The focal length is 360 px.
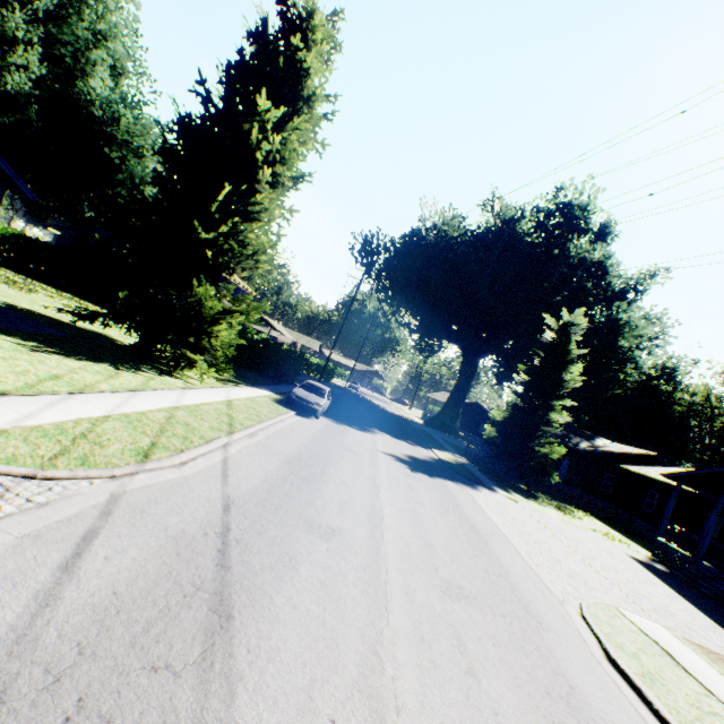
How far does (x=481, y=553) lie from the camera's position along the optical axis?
30.1 feet

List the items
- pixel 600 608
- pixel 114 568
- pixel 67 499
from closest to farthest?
pixel 114 568 < pixel 67 499 < pixel 600 608

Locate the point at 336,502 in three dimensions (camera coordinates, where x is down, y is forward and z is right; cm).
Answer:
(333, 855, -60)

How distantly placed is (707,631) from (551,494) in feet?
68.3

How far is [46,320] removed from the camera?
50.4ft

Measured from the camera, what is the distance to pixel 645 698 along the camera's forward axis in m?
5.70

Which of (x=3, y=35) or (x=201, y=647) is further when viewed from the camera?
(x=3, y=35)

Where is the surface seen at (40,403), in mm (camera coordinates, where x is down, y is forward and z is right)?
(800, 7012, -6234)

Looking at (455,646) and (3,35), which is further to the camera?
(3,35)

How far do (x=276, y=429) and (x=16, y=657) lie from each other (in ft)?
34.8

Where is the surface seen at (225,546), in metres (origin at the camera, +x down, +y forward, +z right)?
(2.62, 5.12, -1.93)

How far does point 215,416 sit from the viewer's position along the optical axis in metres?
11.1

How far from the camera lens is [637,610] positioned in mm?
9867

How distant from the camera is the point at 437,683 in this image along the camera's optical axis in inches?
167

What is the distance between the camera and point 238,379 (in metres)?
21.3

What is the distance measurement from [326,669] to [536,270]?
4262cm

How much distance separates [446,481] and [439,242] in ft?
138

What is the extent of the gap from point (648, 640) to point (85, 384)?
1465cm

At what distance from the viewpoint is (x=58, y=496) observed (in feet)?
15.5

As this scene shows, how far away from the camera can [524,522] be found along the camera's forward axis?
14.8m

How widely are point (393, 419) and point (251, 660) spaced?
36421 millimetres

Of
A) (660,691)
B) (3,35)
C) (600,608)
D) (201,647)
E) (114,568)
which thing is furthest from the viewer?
(3,35)

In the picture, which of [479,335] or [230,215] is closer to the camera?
[230,215]
